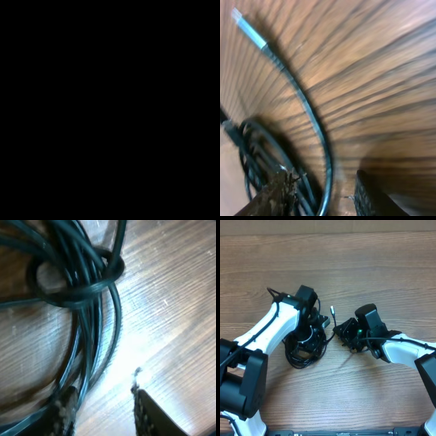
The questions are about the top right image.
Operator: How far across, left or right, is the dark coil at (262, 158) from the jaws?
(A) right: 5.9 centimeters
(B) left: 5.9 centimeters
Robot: B
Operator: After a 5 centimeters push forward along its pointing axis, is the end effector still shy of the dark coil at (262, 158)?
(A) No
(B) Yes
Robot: B
